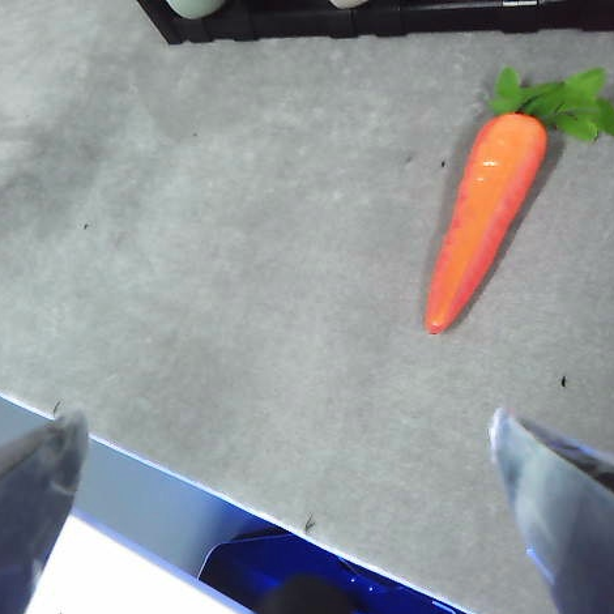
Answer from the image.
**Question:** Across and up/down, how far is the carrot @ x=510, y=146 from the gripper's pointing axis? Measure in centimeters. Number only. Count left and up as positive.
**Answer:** -12.6, 3.7

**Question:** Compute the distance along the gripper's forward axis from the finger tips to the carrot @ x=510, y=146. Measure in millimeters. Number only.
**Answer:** 241

